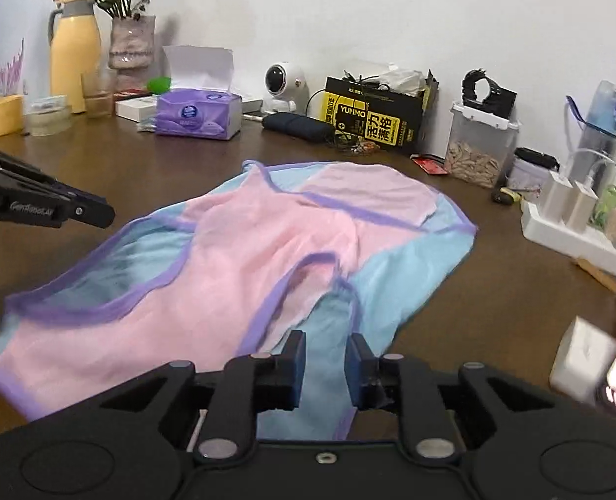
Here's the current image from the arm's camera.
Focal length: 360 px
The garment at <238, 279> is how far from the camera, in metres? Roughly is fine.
0.27 m
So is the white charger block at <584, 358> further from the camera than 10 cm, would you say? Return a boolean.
True
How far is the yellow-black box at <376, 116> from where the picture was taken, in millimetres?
620 mm
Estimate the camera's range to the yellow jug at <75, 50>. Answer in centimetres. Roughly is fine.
63 cm
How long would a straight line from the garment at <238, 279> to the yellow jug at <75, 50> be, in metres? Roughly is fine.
0.78 m
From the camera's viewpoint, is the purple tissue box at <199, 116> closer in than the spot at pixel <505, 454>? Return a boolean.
False
